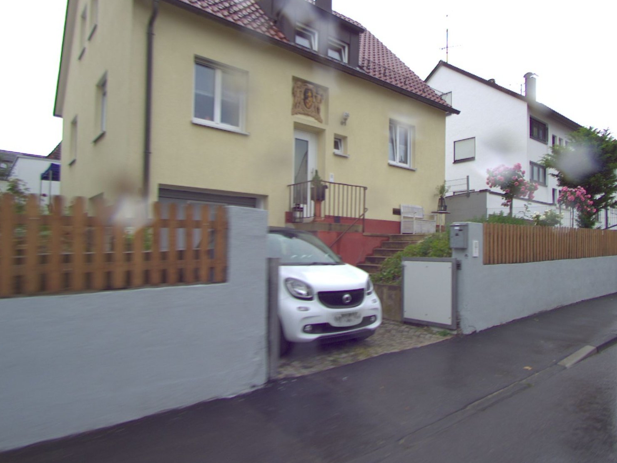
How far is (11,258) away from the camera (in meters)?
2.95

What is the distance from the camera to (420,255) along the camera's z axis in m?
6.68

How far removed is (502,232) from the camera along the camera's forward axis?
670 cm

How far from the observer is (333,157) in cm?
1067

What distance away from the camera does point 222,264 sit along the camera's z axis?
3.74 m

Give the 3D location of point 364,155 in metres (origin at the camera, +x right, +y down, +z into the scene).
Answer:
(1.56, -2.00, 11.35)

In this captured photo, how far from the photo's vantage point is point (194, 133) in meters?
8.51

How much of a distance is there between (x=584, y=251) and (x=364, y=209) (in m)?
5.33

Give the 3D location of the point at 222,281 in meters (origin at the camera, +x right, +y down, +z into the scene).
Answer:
(-0.76, 0.43, 3.70)

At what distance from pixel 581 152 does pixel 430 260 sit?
22.8ft

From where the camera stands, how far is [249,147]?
30.3ft

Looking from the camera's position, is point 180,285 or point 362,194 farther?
point 362,194

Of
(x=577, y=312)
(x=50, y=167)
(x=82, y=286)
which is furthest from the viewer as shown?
(x=50, y=167)

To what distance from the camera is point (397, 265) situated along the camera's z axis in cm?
769

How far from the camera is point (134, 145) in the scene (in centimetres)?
781

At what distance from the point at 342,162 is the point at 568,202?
5.76 m

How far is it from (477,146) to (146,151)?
17691 mm

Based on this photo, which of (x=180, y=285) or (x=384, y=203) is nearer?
(x=180, y=285)

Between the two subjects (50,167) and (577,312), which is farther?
(50,167)

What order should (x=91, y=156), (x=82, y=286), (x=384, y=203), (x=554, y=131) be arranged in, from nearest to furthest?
1. (x=82, y=286)
2. (x=91, y=156)
3. (x=384, y=203)
4. (x=554, y=131)

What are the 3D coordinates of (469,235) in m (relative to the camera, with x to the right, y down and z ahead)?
(2.43, 0.05, 6.13)

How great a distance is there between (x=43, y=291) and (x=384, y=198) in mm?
9820

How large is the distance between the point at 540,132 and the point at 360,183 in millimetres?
13532
